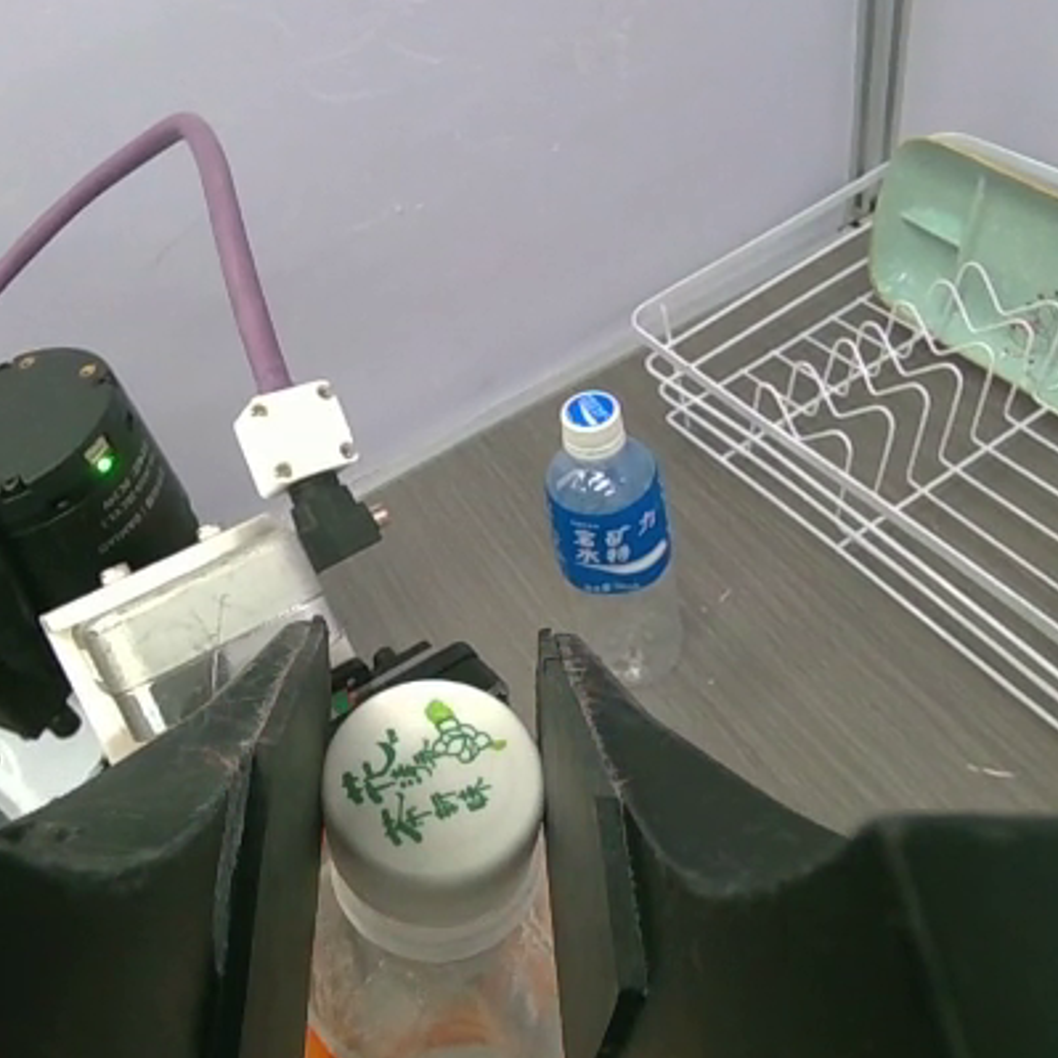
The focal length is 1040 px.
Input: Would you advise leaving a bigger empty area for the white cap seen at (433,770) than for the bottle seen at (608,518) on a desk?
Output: No.
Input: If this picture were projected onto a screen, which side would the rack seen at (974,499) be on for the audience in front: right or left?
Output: Right.
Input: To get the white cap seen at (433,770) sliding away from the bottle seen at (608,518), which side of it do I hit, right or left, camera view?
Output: Right.
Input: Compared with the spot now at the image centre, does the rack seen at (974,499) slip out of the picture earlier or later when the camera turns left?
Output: Earlier.
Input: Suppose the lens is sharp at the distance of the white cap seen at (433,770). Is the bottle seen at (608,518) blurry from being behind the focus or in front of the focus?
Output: Behind the focus.
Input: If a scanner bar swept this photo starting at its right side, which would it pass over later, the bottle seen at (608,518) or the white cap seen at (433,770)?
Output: The white cap.
